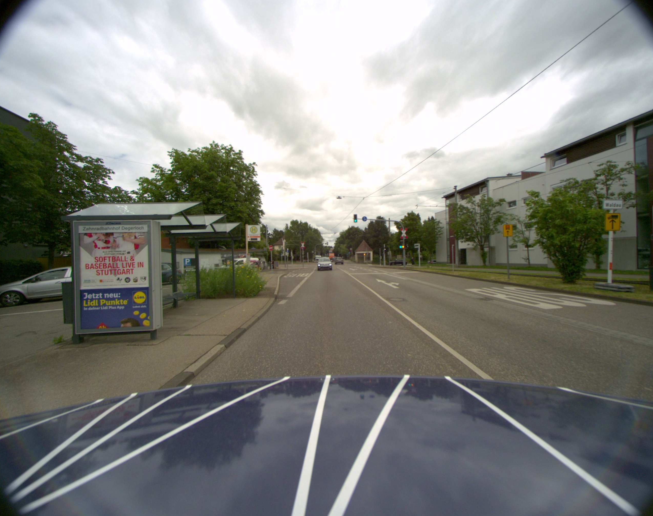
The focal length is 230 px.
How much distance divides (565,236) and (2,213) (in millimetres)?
23480

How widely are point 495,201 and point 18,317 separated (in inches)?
1509

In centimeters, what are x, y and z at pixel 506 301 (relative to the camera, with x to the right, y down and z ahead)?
(645, 157, 827)

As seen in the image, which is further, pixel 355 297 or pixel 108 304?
pixel 355 297

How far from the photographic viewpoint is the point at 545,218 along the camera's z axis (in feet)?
30.8

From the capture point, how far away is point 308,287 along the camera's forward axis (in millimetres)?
13852

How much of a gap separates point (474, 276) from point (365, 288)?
7.94 metres

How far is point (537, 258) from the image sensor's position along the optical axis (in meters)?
23.8

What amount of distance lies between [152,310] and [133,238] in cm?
133

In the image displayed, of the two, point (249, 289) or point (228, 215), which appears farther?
point (228, 215)

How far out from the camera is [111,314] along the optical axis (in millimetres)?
4152

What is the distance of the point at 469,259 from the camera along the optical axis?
32266 mm

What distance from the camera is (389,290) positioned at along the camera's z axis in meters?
11.6

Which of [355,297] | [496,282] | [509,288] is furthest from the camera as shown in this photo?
[496,282]

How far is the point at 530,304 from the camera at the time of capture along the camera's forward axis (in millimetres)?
7709

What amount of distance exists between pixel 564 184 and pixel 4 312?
120 feet

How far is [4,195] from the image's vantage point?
1105 centimetres

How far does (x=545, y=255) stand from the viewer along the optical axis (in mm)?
9993

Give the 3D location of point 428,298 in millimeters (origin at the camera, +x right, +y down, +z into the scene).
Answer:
(4096, 1604, 9245)

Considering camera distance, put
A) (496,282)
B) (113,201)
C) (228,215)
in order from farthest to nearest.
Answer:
(228,215) → (113,201) → (496,282)

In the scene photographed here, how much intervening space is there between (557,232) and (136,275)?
1380cm

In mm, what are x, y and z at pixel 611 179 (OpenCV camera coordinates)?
(20405, -5580, 16472)
